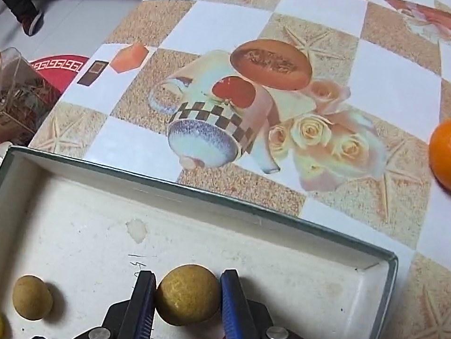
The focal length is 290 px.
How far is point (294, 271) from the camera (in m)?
0.124
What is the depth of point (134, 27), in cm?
20.7
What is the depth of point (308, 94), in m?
0.149
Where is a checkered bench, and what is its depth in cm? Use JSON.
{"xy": [358, 84], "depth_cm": 14.2}
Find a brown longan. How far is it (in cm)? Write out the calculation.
Location: (189, 294)
Edge pixels: (182, 265), (193, 323)
Size in the image = sqrt((193 - 182)^2 + (323 - 265)^2) = 59 px
True size ≈ 2.4 cm
Distance = focal length * true size / size in the image = 290 * 2.4 / 59 = 11.8 cm
